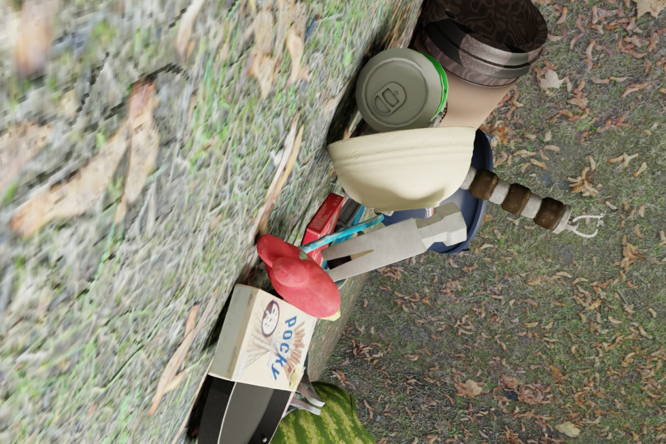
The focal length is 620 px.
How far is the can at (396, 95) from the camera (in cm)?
68.6
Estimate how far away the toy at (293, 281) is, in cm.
57.4
